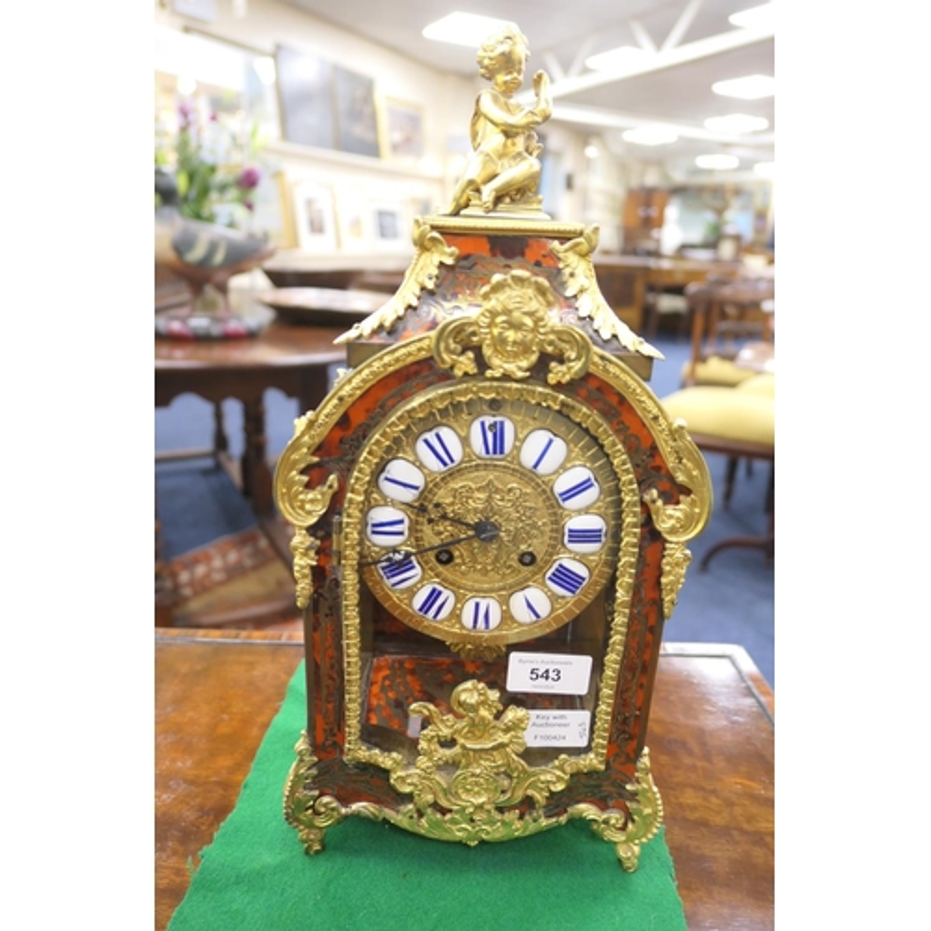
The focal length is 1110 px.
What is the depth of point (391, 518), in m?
0.631
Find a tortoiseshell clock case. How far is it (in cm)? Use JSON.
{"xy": [488, 552], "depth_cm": 63.8}
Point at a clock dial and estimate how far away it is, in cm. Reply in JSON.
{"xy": [486, 516], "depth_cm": 63.1}
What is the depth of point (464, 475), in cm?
62.7
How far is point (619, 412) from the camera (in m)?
0.616
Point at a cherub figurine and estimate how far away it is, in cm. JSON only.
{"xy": [503, 127], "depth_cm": 63.0}
